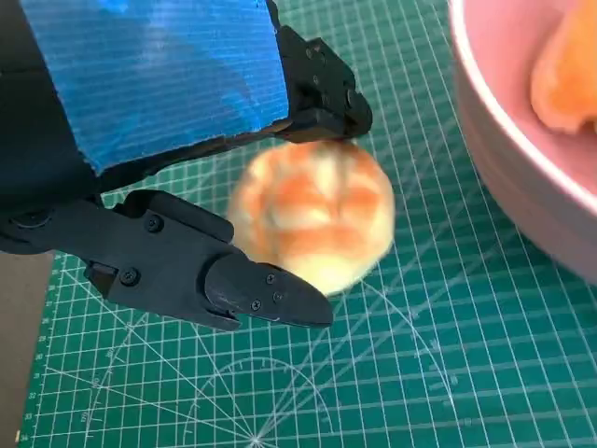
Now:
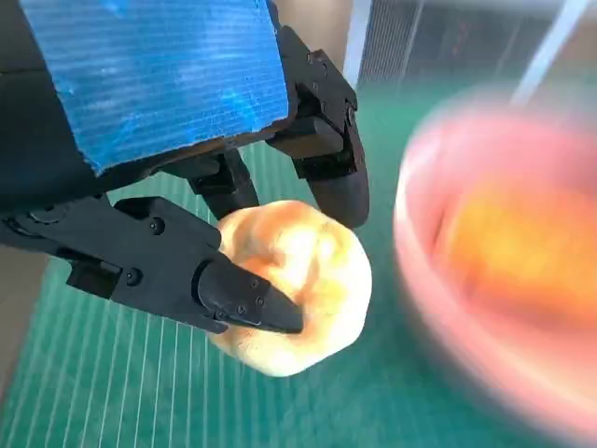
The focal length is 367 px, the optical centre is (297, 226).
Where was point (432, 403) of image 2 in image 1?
[525, 296]
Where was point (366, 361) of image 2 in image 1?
[431, 249]
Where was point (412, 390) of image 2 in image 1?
[496, 281]
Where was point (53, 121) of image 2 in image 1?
on the gripper
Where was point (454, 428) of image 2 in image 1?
[559, 326]
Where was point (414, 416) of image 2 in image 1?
[499, 312]
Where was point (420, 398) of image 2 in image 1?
[507, 290]
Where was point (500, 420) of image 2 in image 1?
out of view
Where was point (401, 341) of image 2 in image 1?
[480, 221]
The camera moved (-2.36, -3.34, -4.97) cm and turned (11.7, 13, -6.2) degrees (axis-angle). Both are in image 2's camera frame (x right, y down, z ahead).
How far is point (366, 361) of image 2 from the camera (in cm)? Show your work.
In image 1: (431, 249)
Lens distortion: small
With the camera's turn undone = (431, 249) rotated by (-11.7, -13, 6.2) degrees = (338, 333)
Parallax in x = 338 - 366 = -28 px
Pixels from centre = 338 - 297 = 41 px
Depth = (focal length × move right - pixels from centre × move ahead) / parallax = (367 × (-2.36) - 41 × (-4.97)) / (-28) = (-866.12 - (-203.77)) / (-28) = -662.35 / (-28) = 23.7 cm
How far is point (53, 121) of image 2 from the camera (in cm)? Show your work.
In image 1: it moves with the camera, so can't triangulate
Depth ≈ 5.2 cm
